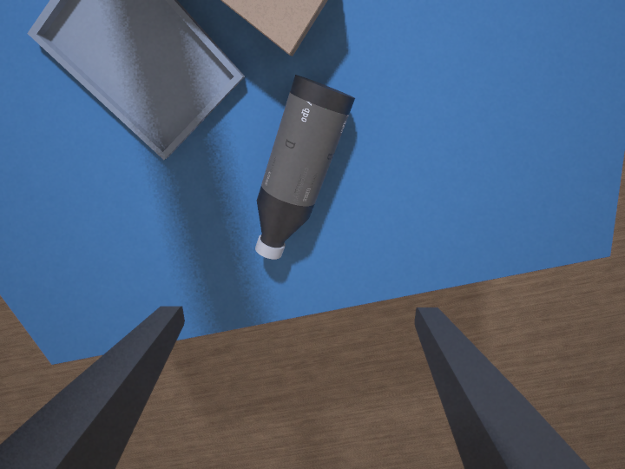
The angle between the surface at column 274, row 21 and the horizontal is 0°.
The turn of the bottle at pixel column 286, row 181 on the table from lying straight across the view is 70°.
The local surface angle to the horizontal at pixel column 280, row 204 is 10°.
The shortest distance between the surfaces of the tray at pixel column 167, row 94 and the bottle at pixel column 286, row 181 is 4.7 cm.
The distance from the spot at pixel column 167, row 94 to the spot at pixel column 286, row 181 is 14.6 cm.
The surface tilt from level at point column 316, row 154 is 22°.
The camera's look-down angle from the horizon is 65°.
